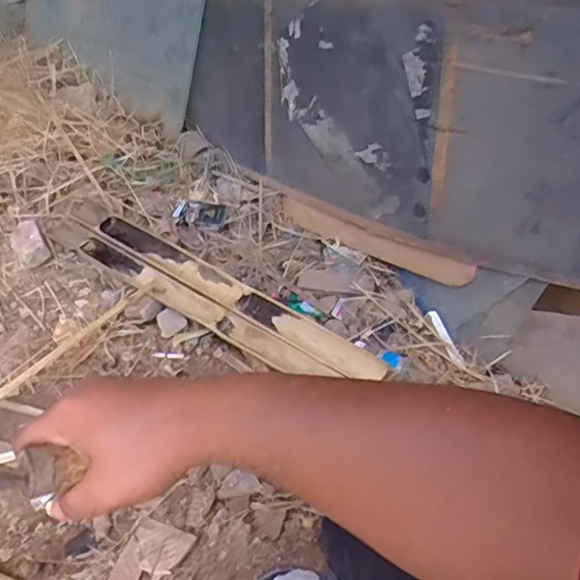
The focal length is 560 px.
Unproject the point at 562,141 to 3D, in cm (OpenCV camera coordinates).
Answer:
(39.3, -21.5, 81.5)

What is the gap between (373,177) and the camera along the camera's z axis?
0.987 metres

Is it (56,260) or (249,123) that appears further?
(249,123)

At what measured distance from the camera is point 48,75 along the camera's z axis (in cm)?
156.6

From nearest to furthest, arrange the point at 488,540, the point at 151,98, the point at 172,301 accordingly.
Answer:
1. the point at 488,540
2. the point at 172,301
3. the point at 151,98

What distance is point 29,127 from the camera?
54.33 inches

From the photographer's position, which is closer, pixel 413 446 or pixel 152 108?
pixel 413 446

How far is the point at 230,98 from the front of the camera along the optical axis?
1385mm

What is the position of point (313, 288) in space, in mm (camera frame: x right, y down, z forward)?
(45, -2, 1081)

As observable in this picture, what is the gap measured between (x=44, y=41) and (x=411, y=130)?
1374 mm

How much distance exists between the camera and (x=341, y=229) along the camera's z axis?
3.747 ft

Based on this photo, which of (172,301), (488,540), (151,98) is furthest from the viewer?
(151,98)

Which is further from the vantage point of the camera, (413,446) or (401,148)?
(401,148)

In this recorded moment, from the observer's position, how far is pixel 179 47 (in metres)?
1.401

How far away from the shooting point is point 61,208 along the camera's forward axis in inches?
49.74

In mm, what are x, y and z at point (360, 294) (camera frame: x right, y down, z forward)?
(130, 8, 1043)

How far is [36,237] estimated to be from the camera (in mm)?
1138

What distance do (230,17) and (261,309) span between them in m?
0.698

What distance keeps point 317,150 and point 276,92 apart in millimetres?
155

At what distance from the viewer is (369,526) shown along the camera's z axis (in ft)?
1.040

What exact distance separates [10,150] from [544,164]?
1177mm

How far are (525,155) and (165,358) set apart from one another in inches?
27.58

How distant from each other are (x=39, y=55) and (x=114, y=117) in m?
0.434
